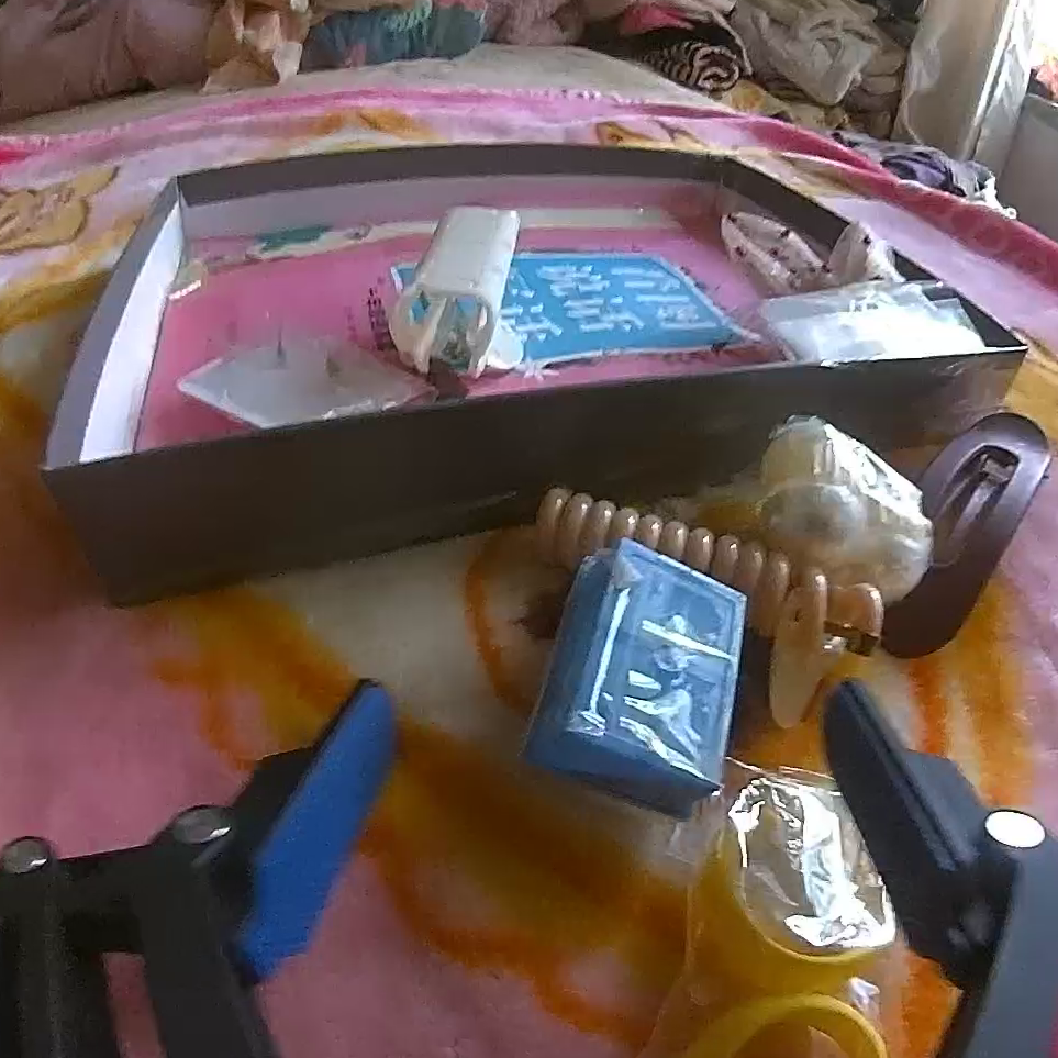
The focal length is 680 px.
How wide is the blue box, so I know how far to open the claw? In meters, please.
0.032 metres

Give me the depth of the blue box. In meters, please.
0.103 metres

